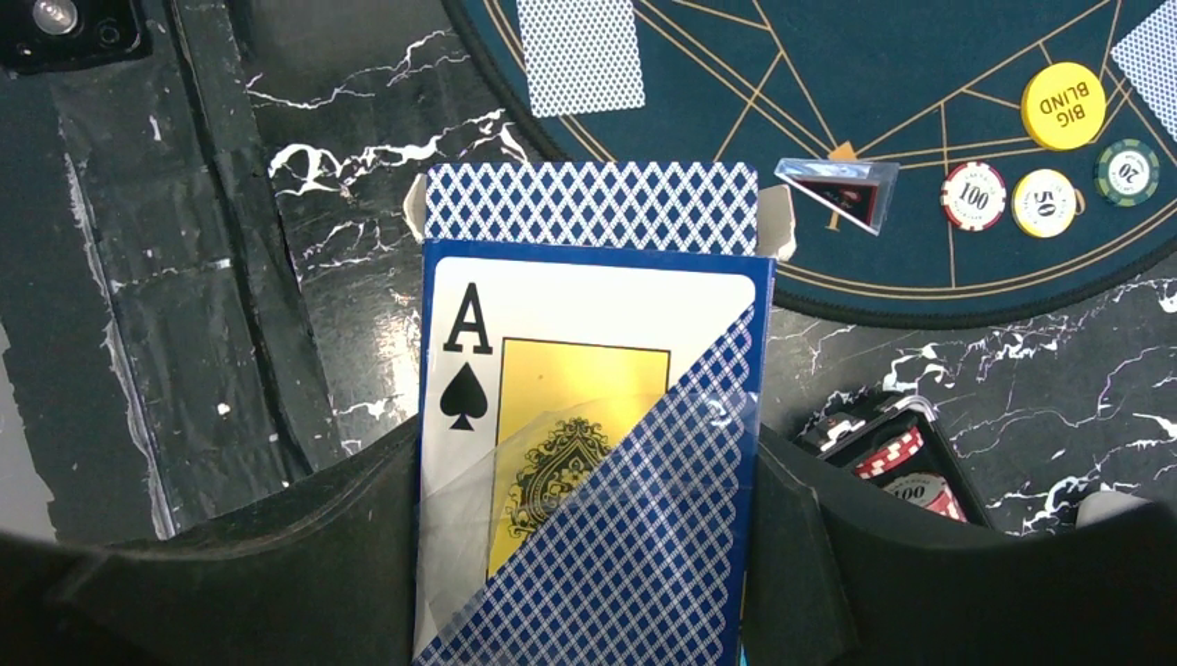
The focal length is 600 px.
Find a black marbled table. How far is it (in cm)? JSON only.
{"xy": [319, 278], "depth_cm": 32.2}
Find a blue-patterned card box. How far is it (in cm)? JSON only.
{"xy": [590, 361], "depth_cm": 11.0}
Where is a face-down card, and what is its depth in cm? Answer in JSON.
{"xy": [579, 53], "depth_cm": 32.6}
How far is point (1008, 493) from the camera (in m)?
0.366
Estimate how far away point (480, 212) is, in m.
0.113
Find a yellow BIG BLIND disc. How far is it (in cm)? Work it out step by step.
Pixel: (1063, 106)
Edges: (1063, 61), (1063, 150)
Size in the image = 150 − 61 = 89 px
True size ≈ 5.2 cm
Distance from the camera = focal length × true size / size in the image = 600 × 5.2 / 89 = 35.1 cm
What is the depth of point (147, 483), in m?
0.313
